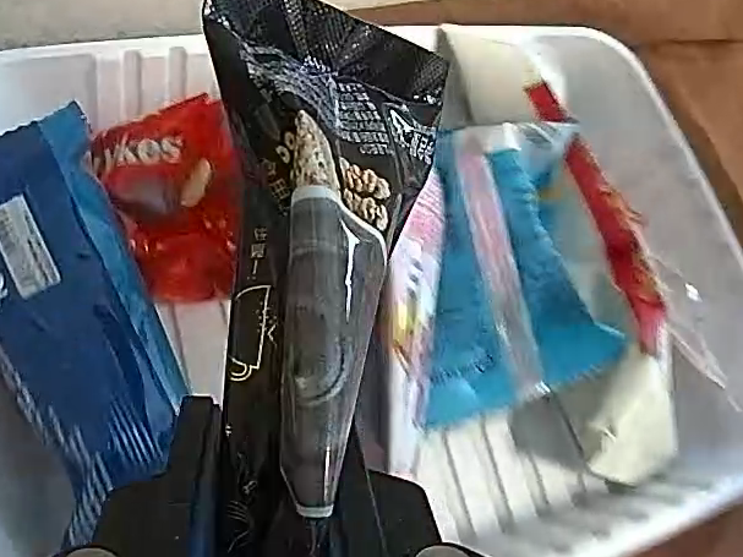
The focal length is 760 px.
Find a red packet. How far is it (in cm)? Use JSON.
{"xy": [171, 209], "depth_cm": 20.0}
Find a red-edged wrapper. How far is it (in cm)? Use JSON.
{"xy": [618, 228], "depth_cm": 23.4}
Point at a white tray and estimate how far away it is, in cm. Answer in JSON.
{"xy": [741, 326], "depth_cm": 24.6}
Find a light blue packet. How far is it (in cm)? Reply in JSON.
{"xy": [490, 289], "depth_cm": 21.6}
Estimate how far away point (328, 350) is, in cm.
9.3
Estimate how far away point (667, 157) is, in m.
0.28
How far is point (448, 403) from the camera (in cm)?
22.1
